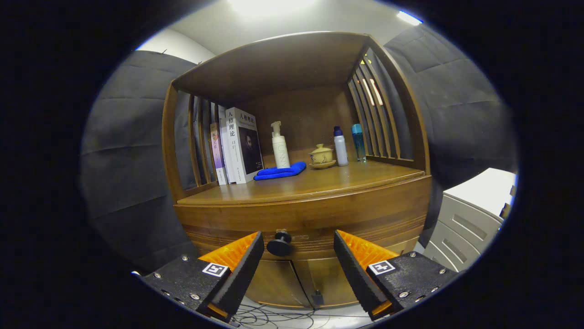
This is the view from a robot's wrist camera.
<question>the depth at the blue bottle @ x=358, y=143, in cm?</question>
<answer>It's roughly 45.4 cm from the lens.</answer>
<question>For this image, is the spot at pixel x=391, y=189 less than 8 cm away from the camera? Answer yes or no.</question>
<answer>no</answer>
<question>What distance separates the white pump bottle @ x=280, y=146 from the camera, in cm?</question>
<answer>It's roughly 47.7 cm from the lens.</answer>
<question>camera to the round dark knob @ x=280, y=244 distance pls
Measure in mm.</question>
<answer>That's 187 mm.</answer>
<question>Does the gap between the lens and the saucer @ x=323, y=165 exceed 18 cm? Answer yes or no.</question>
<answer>yes</answer>
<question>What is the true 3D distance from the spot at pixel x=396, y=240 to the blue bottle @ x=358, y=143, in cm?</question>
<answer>Straight line: 35.7 cm.</answer>
